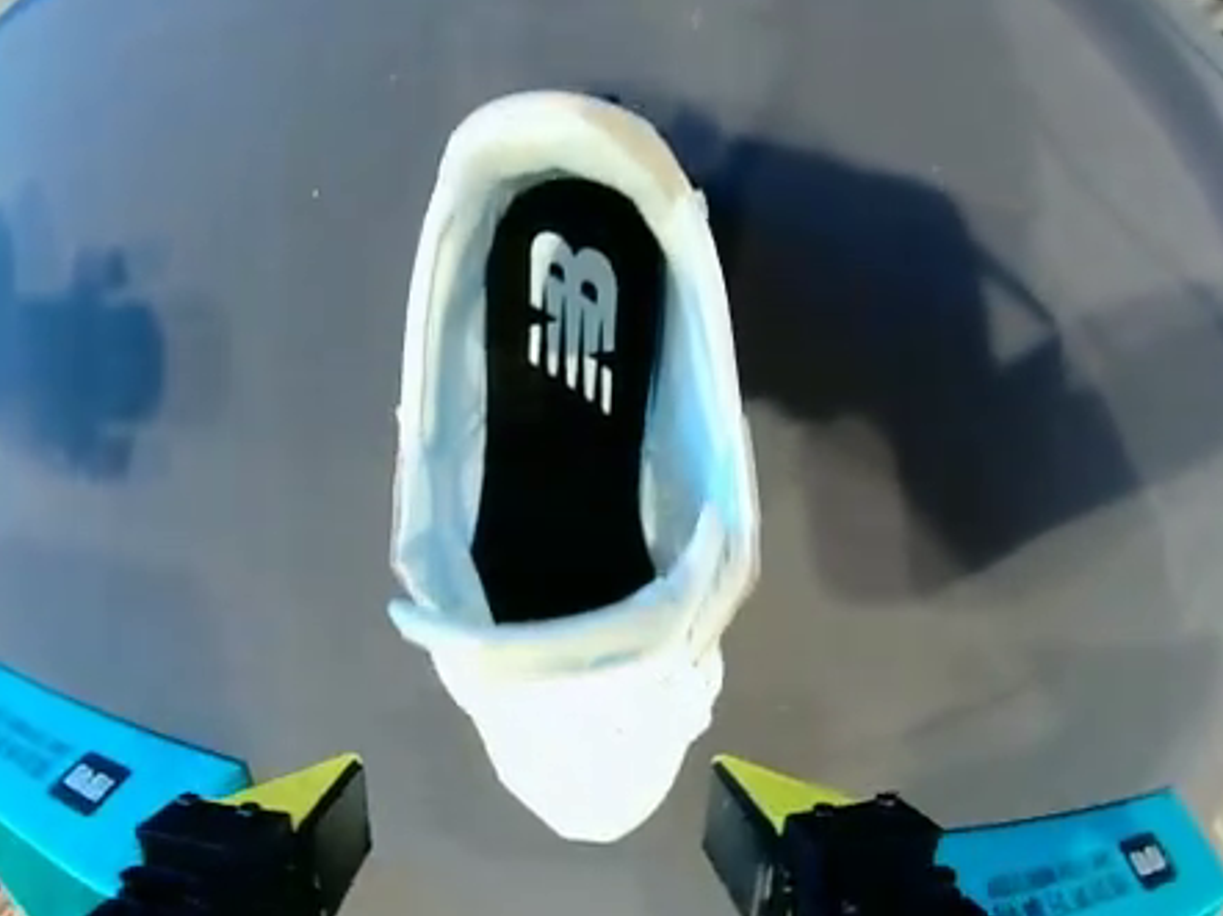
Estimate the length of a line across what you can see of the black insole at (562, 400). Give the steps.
Physical size ≈ 5.5 cm
Edges: (487, 397), (647, 405)
Apparent size = √((647 - 487)² + (405 - 397)²) = 160 px
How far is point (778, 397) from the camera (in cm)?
21.7
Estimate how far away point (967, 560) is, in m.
0.224
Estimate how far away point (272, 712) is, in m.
0.322
